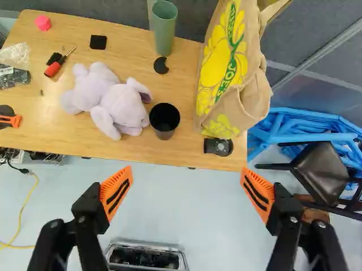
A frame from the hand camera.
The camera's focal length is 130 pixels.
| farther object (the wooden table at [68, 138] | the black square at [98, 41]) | black square |
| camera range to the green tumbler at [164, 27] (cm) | 47 |
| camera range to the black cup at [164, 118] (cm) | 49 |
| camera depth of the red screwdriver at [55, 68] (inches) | 20 |
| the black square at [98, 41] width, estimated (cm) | 7 |
